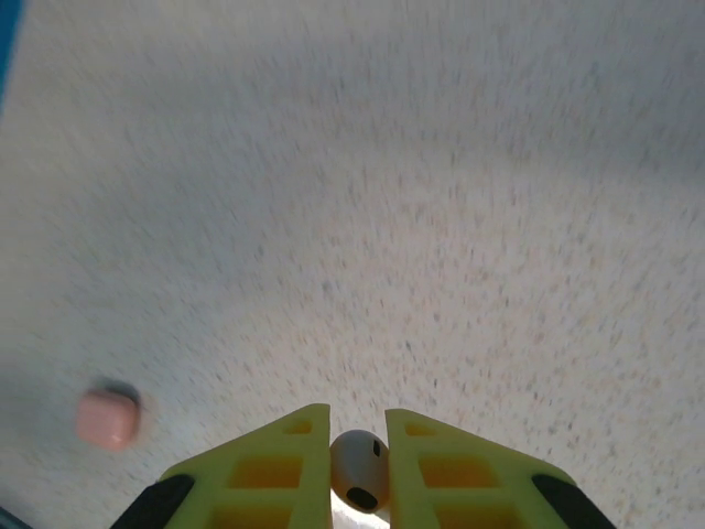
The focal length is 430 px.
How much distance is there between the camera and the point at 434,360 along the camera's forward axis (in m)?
0.28

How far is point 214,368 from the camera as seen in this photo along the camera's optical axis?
34.1 centimetres

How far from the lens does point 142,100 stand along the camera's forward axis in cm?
40.5

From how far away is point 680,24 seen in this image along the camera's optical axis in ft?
0.81

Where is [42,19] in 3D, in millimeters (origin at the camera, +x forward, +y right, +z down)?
(479, -349, -280)

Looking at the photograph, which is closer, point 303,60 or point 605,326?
point 605,326

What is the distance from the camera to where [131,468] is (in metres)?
0.36

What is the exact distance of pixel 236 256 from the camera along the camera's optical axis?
0.34 metres

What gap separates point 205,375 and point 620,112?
34.1 cm

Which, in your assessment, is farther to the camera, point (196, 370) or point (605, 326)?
point (196, 370)

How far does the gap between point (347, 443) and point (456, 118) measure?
0.830 feet

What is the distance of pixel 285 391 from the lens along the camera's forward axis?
31.5 centimetres

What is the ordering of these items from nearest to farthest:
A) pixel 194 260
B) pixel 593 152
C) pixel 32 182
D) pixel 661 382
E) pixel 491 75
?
pixel 661 382
pixel 593 152
pixel 491 75
pixel 194 260
pixel 32 182

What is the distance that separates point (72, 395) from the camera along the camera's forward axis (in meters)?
0.40

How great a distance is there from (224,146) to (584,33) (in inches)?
10.79

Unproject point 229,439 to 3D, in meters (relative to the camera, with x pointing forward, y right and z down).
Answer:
(0.328, -0.095, 0.130)
